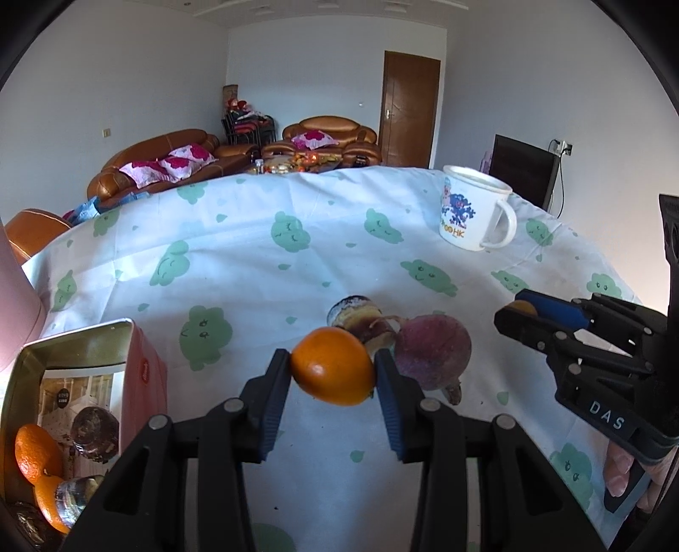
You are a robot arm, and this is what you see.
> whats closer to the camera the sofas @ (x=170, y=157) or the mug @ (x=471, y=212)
the mug
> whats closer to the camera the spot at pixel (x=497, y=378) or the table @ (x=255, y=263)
the spot at pixel (x=497, y=378)
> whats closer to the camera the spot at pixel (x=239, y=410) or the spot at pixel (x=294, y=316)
the spot at pixel (x=239, y=410)
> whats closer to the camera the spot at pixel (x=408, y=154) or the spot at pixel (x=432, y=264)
the spot at pixel (x=432, y=264)
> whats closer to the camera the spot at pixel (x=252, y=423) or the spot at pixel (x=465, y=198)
the spot at pixel (x=252, y=423)
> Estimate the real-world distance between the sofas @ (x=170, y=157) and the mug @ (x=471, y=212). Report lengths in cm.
281.0 cm
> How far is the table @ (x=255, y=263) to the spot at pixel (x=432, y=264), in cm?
19.3 cm
